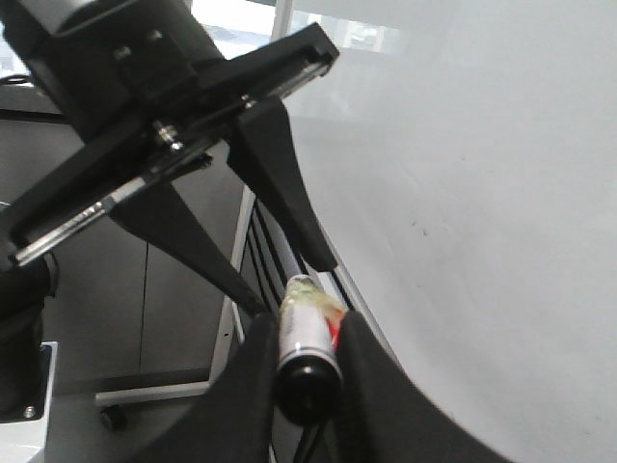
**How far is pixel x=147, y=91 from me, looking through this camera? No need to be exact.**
0.16m.

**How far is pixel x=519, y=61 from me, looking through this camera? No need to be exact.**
0.30m.

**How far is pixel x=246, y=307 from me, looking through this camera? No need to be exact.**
0.18m.

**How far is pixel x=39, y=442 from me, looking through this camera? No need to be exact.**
0.39m.

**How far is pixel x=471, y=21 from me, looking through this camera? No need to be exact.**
0.34m.

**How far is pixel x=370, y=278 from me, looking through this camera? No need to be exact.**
0.48m.

